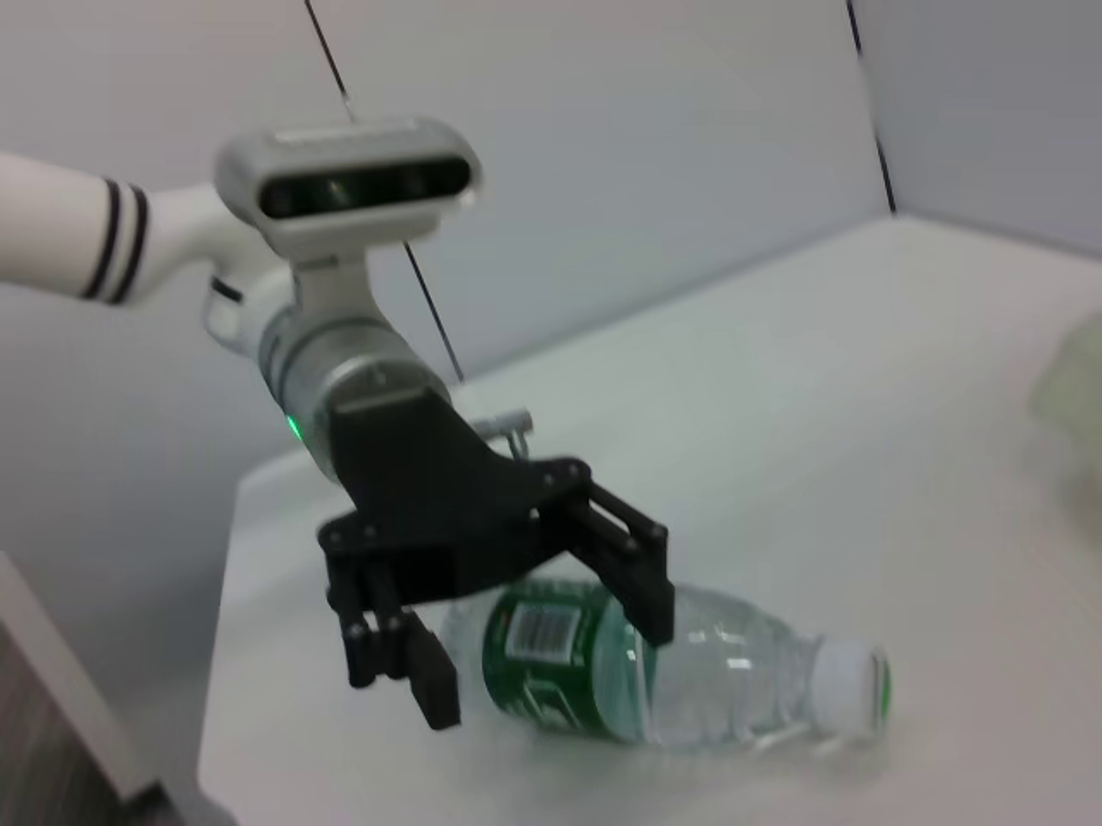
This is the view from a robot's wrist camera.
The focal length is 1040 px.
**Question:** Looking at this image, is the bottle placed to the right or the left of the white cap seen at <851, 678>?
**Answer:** Left.

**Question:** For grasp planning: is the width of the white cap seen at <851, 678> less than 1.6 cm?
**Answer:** No.

